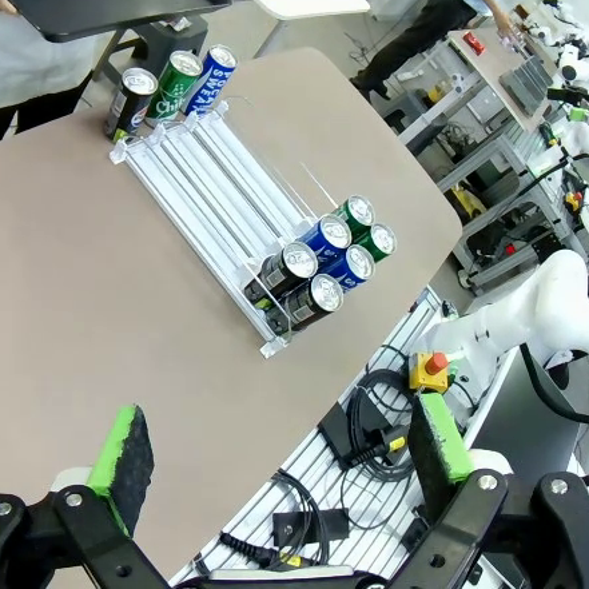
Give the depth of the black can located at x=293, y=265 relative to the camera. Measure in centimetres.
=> That's 60.6 centimetres.
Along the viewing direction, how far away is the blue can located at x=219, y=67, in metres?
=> It's about 0.717 metres away.
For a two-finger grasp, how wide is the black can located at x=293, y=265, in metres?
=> 0.050 metres or so.
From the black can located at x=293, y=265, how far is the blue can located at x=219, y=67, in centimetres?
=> approx 34.8 centimetres
